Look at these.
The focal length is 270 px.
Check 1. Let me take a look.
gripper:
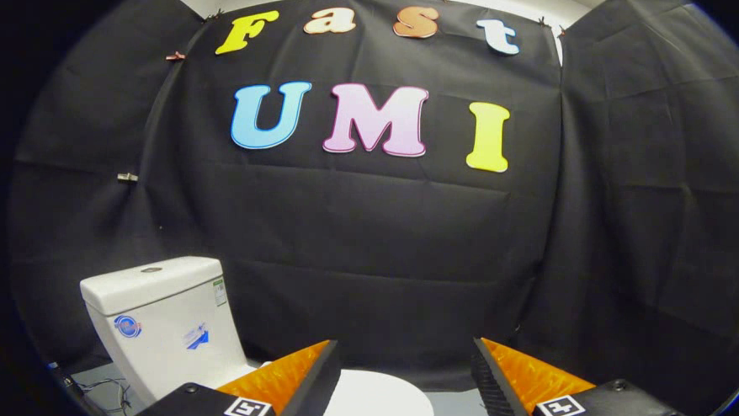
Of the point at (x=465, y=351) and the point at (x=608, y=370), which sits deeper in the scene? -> the point at (x=465, y=351)
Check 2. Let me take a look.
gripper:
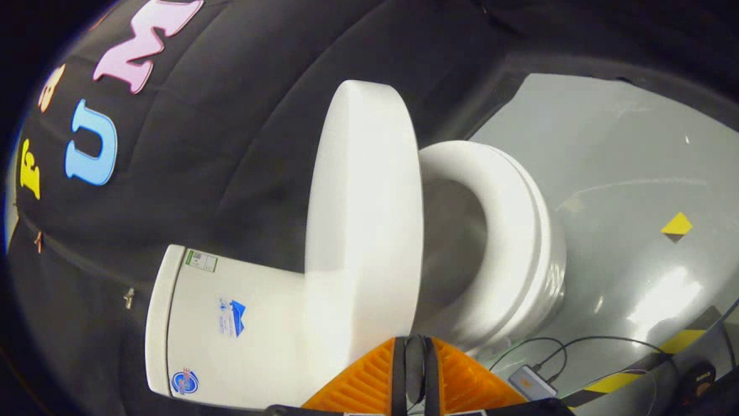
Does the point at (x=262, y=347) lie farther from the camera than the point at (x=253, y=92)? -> no
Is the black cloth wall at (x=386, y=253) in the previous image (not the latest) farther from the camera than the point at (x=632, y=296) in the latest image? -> yes
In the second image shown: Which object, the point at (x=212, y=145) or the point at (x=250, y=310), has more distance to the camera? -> the point at (x=212, y=145)
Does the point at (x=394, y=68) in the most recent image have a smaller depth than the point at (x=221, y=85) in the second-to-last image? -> yes
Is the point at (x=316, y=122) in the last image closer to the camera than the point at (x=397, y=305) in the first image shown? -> yes
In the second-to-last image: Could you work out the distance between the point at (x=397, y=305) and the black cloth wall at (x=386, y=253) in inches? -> 9.4 in
